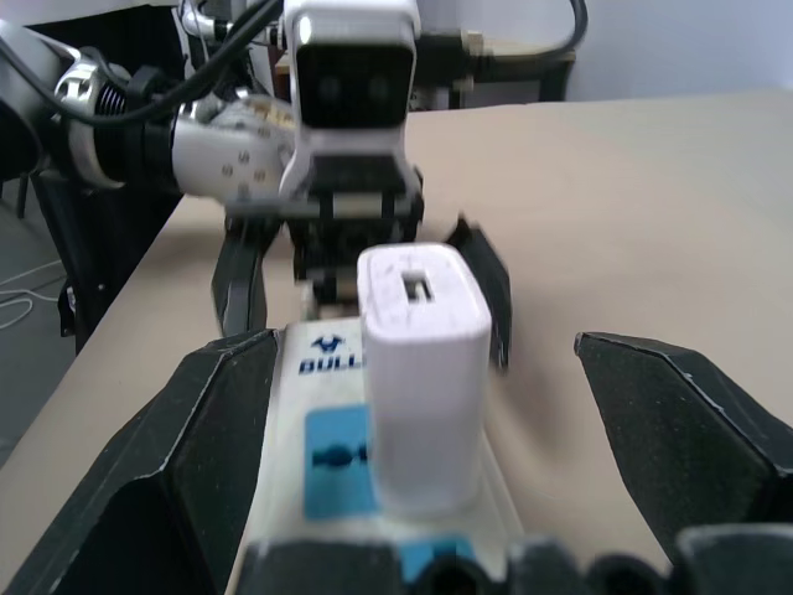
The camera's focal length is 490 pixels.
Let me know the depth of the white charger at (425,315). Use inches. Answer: ~4.0in.
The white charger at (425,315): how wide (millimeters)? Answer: ~25mm.
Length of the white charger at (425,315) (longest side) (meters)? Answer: ~0.065m.
